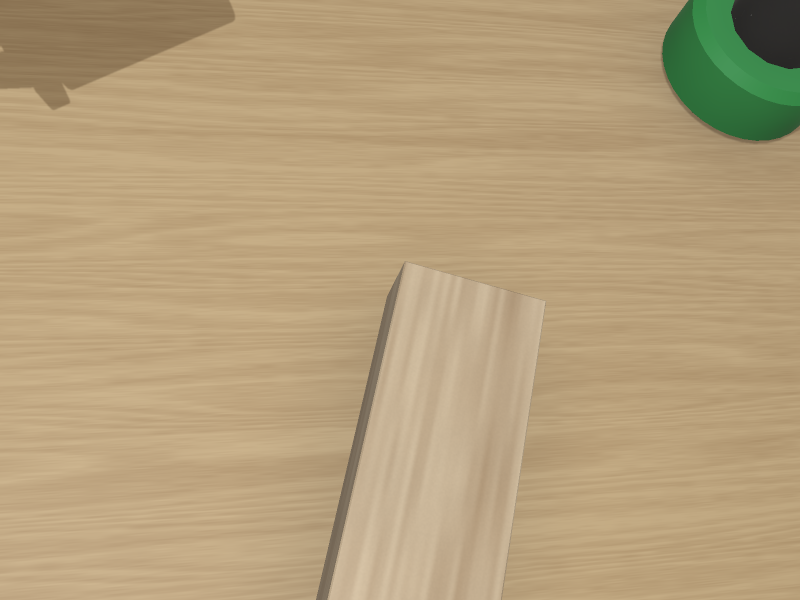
Input: Please tell me the depth of the surface at x=425, y=263 as seen from the camera. I need it in inches.
Output: 13.1
Input: farther from camera: the surface at x=353, y=423 than the surface at x=374, y=479? Write 1 for yes and 0 for no.
Output: 1
Input: How far apart, point to point, are the surface at x=339, y=561 and the surface at x=353, y=423, in inches?
Output: 2.4
Input: Is it the surface at x=700, y=82 or the surface at x=178, y=583 that's closer to the camera?
Output: surface at x=178, y=583
Input: what depth is the surface at x=339, y=561 at
I need it in inches.
Output: 9.9
Input: From this vantage point, how far off is the surface at x=510, y=480, in inches?
Output: 10.7
Input: how far is the surface at x=510, y=480 from the surface at x=425, y=263 in real life
I need it in inches.
Output: 3.8
